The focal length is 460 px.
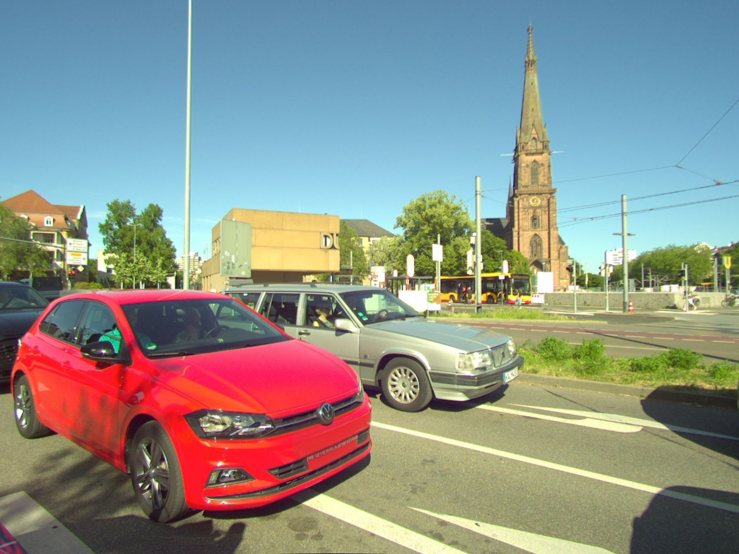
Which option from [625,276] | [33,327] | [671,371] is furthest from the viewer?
[625,276]

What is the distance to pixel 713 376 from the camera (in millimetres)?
7259

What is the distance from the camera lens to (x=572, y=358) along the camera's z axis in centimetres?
876

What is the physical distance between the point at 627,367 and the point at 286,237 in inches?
1241

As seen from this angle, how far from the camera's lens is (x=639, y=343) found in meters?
12.9

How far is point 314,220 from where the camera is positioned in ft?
126

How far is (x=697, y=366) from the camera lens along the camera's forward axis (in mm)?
8215

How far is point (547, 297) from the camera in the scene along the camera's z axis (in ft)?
168

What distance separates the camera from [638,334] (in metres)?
15.4

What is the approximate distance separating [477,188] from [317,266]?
57.5 feet

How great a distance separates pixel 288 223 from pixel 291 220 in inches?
14.1

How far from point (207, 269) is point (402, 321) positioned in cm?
4754

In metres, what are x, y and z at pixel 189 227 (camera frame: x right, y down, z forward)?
(-5.80, -1.54, 14.41)

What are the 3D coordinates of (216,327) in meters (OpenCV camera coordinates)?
(-1.62, 0.51, 4.76)

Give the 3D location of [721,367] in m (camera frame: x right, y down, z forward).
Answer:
(5.80, 1.46, 8.11)

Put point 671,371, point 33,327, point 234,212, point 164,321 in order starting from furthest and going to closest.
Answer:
point 234,212, point 671,371, point 164,321, point 33,327

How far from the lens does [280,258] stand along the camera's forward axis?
121 ft

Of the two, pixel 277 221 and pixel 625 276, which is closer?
pixel 625 276

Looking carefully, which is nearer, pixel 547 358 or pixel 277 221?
pixel 547 358

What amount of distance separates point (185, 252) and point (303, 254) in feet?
77.3

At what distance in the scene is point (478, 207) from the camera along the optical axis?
24.4 m

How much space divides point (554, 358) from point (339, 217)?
31.8 m

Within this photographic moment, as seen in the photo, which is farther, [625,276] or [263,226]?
[263,226]
